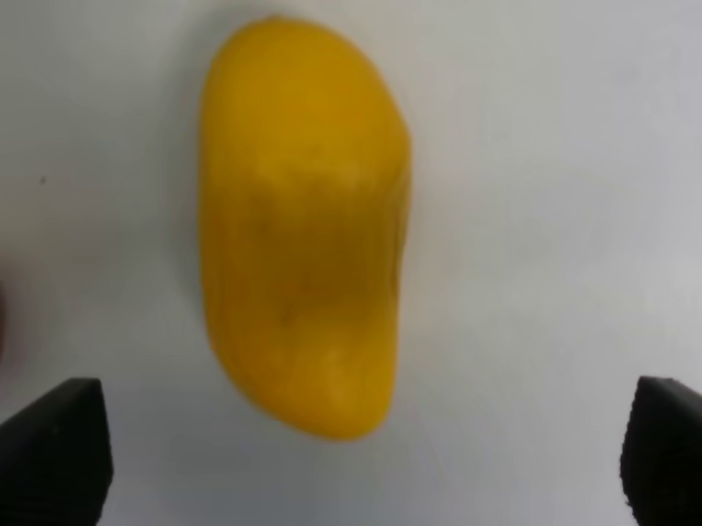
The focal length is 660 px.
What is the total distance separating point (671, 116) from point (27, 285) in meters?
0.212

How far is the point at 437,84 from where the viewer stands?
0.646 feet

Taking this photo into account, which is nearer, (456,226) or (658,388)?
(658,388)

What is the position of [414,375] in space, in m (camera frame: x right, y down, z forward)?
(0.022, 0.036, 0.220)

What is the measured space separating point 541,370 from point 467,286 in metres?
0.037

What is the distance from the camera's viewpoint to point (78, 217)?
8.65 inches

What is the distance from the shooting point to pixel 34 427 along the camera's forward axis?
0.320 feet

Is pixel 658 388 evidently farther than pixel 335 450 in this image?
No

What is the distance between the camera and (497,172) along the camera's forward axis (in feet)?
0.660

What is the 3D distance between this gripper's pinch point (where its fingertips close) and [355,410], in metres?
0.070

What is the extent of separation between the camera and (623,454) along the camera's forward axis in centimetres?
12.0

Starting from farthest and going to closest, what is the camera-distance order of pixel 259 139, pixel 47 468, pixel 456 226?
pixel 456 226 → pixel 259 139 → pixel 47 468

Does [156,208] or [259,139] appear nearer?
[259,139]

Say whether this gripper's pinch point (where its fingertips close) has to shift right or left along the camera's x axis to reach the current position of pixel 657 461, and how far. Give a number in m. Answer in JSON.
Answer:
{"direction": "right", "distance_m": 0.045}

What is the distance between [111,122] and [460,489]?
167 mm

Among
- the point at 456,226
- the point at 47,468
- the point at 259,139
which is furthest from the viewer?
the point at 456,226

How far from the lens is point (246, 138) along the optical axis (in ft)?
0.556

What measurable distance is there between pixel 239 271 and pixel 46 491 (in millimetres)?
91

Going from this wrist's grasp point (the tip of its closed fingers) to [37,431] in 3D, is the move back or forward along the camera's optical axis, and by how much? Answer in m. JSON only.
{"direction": "back", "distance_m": 0.023}

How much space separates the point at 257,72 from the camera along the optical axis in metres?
0.171

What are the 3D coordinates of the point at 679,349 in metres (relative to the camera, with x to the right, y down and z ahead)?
(0.104, 0.026, 0.209)

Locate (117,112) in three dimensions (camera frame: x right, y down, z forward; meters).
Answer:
(-0.073, -0.049, 0.210)

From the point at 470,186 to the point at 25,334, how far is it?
6.32 inches

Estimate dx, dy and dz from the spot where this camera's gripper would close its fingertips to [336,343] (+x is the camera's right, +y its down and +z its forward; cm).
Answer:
(-0.8, -0.9, 6.4)

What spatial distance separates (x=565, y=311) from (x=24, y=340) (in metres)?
0.184

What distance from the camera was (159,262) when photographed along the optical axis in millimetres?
222

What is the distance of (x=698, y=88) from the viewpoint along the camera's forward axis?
191mm
